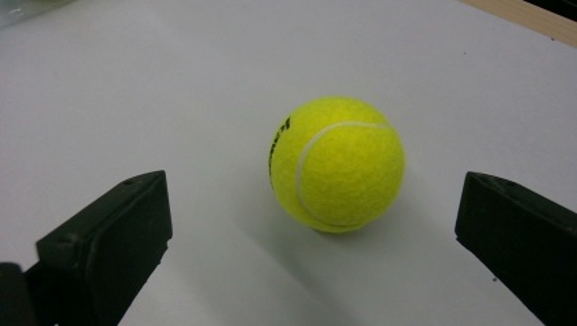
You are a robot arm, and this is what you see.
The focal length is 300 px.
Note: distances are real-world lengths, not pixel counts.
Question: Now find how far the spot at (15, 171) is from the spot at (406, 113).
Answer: Approximately 25.6 cm

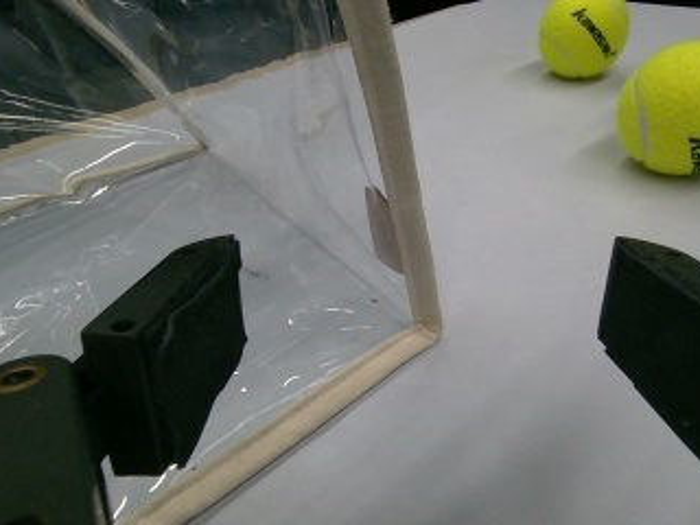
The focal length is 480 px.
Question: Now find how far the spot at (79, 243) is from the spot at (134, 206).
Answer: Approximately 3.8 cm

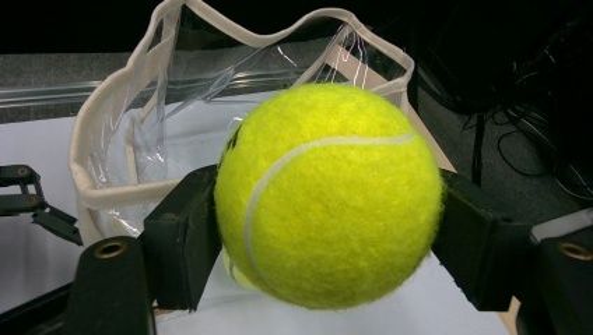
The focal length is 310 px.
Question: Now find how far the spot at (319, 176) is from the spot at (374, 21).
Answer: Approximately 154.5 cm

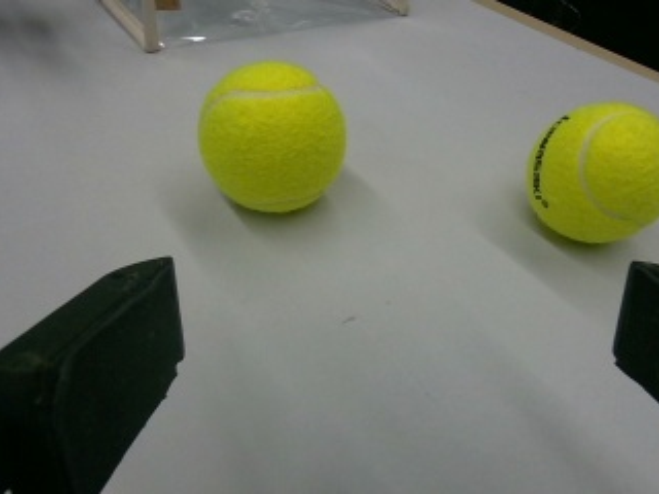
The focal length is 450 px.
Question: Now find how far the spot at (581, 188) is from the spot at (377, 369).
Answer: Approximately 11.8 cm

